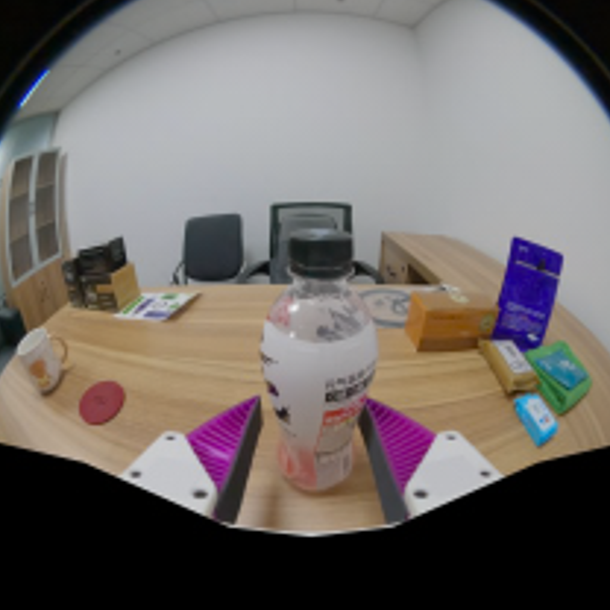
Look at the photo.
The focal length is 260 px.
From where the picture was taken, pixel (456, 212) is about 124.4 cm away.
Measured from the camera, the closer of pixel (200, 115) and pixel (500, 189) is pixel (500, 189).
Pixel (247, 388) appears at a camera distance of 31.1 cm.
